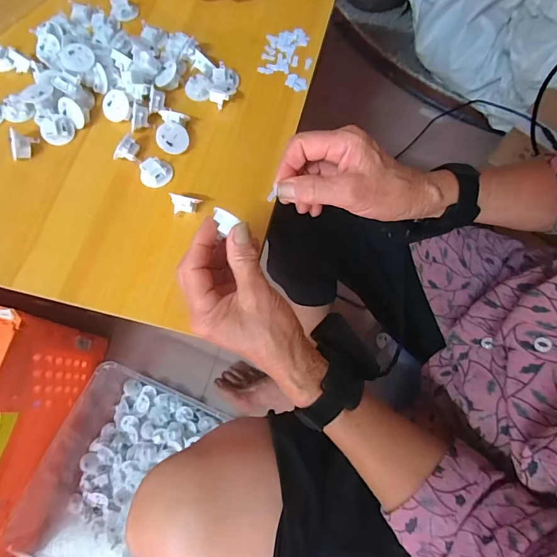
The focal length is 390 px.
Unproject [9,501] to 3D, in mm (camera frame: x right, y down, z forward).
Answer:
(-410, 340, 660)

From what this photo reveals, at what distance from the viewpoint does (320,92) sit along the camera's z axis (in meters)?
1.070

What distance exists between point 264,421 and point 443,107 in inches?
39.66

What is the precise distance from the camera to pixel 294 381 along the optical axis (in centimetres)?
31.2

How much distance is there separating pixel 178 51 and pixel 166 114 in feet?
0.347

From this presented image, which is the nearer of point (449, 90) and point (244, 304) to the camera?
point (244, 304)

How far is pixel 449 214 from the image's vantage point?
34.2 centimetres

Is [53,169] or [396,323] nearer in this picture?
[53,169]

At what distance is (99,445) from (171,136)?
24.68 inches

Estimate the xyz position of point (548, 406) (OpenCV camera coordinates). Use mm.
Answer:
(217, 102, 307)

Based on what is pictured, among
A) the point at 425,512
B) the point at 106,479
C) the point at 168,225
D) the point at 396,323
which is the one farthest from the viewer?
the point at 106,479

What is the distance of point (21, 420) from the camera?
25.72 inches

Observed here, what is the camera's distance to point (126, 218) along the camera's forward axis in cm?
41.5

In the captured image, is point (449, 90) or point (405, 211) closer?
point (405, 211)

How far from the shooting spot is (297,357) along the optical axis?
31.3 cm

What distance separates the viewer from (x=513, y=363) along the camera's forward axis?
0.327 m

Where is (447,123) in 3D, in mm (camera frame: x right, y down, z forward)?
(463, -423, 1013)

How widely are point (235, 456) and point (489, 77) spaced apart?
0.957m

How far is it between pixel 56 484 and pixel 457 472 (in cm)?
75.2

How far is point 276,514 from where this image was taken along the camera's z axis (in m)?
0.325

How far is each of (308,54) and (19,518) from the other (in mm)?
844

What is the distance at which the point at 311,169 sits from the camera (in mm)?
346

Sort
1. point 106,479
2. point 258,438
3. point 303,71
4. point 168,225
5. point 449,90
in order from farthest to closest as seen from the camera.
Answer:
point 449,90 > point 106,479 > point 303,71 > point 168,225 > point 258,438
